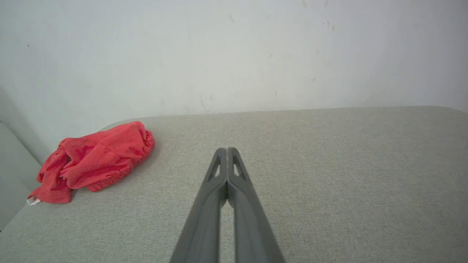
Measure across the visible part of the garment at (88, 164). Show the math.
True span ~ 9.7 cm
Opposite edges: (78, 137), (99, 190)
Span in pixels = sqrt((99 - 78)**2 + (190 - 137)**2) = 57 px
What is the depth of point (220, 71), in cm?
59.3
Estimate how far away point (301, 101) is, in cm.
65.8
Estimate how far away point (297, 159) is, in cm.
31.2
